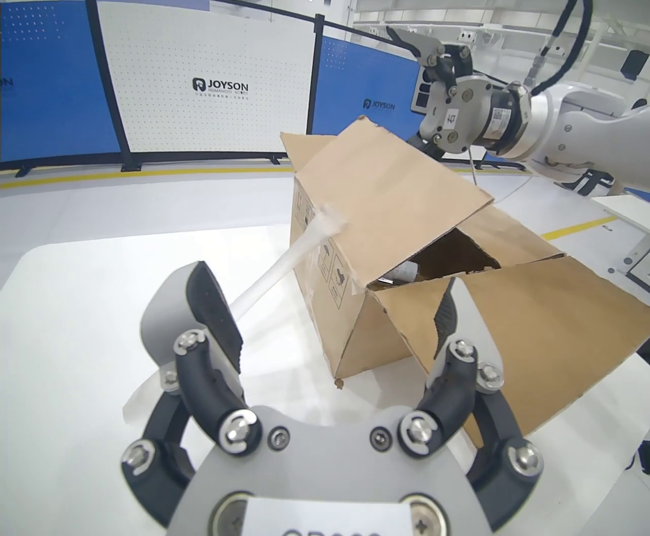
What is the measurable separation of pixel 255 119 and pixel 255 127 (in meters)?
0.065

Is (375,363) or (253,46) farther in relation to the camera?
(253,46)

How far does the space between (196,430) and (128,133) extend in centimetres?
232.6

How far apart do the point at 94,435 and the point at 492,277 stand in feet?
1.365

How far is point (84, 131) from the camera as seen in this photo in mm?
1578

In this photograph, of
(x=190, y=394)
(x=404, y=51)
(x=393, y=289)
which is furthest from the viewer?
(x=404, y=51)

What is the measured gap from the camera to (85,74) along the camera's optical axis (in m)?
1.388

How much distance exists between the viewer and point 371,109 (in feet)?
7.897

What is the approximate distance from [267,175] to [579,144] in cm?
221.1

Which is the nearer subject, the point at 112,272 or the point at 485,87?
the point at 485,87

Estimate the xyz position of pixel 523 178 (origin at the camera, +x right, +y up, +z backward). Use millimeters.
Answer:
(3041, 1415, -3681)

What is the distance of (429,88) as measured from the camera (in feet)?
1.011

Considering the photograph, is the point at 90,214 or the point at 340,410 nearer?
the point at 340,410

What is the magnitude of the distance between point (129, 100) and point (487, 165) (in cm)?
445.8

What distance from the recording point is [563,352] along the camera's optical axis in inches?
6.65

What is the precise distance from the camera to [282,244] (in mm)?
479

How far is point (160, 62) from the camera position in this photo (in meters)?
1.526

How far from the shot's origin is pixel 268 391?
0.277 metres

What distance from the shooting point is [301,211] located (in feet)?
1.113

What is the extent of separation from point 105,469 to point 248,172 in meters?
2.273

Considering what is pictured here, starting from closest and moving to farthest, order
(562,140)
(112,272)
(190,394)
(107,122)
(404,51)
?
(190,394) < (562,140) < (112,272) < (107,122) < (404,51)

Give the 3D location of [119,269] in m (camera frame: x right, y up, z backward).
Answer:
(-0.334, -0.002, -0.366)

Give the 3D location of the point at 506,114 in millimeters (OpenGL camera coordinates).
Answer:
(176, 155, -231)
